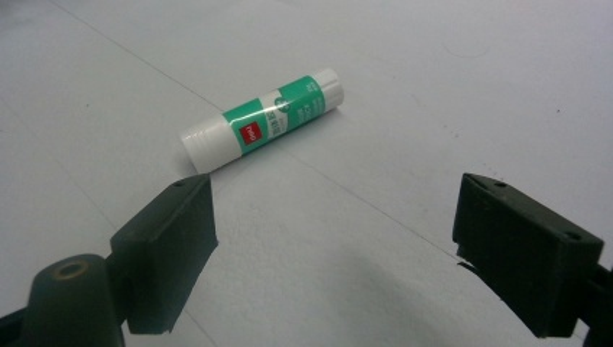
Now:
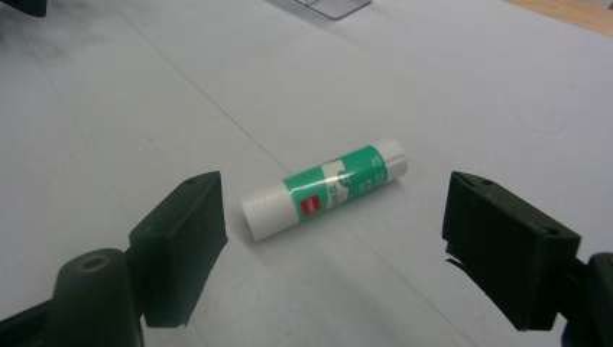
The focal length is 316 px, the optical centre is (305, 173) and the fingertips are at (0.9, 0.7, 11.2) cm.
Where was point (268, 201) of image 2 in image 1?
[208, 133]
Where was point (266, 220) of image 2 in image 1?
[209, 153]
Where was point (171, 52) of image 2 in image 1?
[105, 28]
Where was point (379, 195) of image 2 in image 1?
[320, 124]
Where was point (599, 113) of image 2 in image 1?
[516, 37]
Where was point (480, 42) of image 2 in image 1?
out of view
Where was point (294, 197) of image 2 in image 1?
[234, 126]
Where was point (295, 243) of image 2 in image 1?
[241, 175]
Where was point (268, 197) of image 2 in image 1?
[207, 129]
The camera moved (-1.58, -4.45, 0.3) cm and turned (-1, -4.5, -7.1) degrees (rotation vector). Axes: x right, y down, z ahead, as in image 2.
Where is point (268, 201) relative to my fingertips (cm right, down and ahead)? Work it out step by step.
Same point in image 1: (208, 133)
Lens distortion: small
With the camera's turn undone = (208, 133) rotated by (1, 4.5, 7.1) degrees = (240, 118)
Shift in y = 118 − 201 = -83 px
Pixels from centre = 118 − 173 = -55 px
Depth = (focal length × move down − pixels from centre × move ahead) / shift = (316 × (-4.45) − (-55) × 0.3) / (-83) = (-1406.2 − (-16.5)) / (-83) = -1389.7 / (-83) = 16.7 cm
Right of the camera = (x − centre x) × depth / focal length = (268 − 305) × 16.7 / 316 = -2.0 cm
Down from the camera = (y − centre y) × depth / focal length = (201 − 173) × 16.7 / 316 = 1.5 cm
From the fingertips = (right, down, depth) − fingertips = (-2.0, 1.5, 16.7) − (0.9, 0.7, 11.2) = (-2.9, 0.8, 5.5) cm
Between the fingers? no
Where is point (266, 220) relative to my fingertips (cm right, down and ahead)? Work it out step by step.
Same point in image 1: (209, 153)
Lens distortion: small
With the camera's turn undone = (209, 153) rotated by (1, 4.5, 7.1) degrees = (239, 138)
Shift in y = 138 − 220 = -82 px
Pixels from centre = 138 − 173 = -35 px
Depth = (focal length × move down − pixels from centre × move ahead) / shift = (316 × (-4.45) − (-35) × 0.3) / (-82) = (-1406.2 − (-10.5)) / (-82) = -1395.7 / (-82) = 17.0 cm
Right of the camera = (x − centre x) × depth / focal length = (266 − 305) × 17.0 / 316 = -2.1 cm
Down from the camera = (y − centre y) × depth / focal length = (220 − 173) × 17.0 / 316 = 2.5 cm
From the fingertips = (right, down, depth) − fingertips = (-2.1, 2.5, 17.0) − (0.9, 0.7, 11.2) = (-3.0, 1.8, 5.8) cm
Between the fingers? no
